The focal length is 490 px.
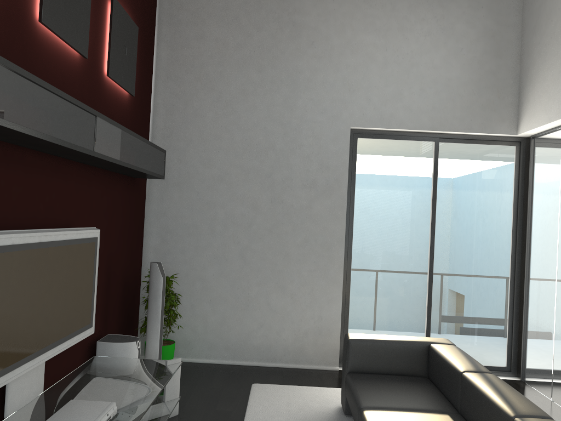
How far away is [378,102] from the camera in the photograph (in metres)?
5.43

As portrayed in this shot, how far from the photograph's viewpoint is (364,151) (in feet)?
18.1

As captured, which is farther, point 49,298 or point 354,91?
point 354,91

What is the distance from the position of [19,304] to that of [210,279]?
9.52ft

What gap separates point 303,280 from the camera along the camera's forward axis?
17.7ft

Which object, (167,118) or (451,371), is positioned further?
(167,118)

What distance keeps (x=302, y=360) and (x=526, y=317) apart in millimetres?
2499

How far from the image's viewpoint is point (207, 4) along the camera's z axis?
5.48m

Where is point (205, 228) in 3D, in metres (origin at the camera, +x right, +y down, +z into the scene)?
(-0.84, 0.20, 5.43)

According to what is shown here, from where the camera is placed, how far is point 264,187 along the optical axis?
5.43m

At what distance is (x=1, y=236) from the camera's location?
2.40 m

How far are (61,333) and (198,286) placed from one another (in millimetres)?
2369

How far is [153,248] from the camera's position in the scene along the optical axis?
5435 mm

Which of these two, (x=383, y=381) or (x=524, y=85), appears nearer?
(x=383, y=381)

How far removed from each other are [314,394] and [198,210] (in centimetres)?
230

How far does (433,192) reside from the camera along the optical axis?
18.0ft

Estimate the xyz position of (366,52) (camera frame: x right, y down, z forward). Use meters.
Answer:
(0.96, -1.77, 5.44)

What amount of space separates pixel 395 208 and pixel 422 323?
1326 millimetres

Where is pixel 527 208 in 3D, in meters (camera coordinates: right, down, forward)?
(2.74, -0.03, 5.38)

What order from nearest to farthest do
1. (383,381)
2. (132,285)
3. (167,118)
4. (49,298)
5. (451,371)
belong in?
(49,298), (451,371), (383,381), (132,285), (167,118)

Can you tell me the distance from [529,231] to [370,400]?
120 inches

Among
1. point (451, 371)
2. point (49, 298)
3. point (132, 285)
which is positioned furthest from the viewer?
point (132, 285)

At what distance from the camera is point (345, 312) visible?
18.0ft
